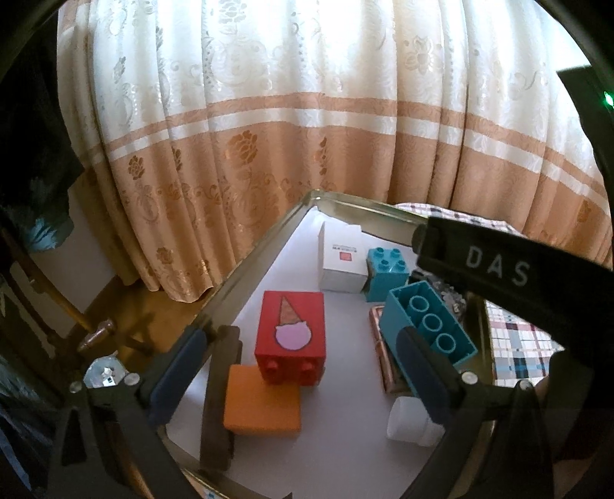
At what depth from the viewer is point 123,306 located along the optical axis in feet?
2.988

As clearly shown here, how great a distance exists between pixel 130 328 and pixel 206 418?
1039 mm

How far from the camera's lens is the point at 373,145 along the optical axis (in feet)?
1.243

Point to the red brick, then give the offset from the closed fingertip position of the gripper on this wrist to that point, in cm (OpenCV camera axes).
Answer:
[291,338], offset (-0.4, -0.1, -3.0)

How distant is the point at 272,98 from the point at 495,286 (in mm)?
537

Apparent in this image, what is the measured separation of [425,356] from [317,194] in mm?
229

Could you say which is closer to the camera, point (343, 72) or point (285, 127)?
point (343, 72)

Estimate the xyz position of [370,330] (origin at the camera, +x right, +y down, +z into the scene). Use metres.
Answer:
(0.057, 0.055, 0.181)

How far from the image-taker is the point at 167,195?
64.0 cm

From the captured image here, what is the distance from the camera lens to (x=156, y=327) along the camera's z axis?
837 millimetres

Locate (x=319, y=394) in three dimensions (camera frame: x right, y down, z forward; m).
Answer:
(0.013, 0.089, 0.141)

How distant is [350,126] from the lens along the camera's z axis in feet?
1.325

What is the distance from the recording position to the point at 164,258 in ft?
2.530

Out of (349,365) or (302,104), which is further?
(302,104)

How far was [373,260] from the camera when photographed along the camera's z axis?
19.1 centimetres

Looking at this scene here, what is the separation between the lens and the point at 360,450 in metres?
0.110

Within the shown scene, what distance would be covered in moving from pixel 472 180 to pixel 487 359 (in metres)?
0.366

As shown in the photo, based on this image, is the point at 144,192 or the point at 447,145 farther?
the point at 144,192
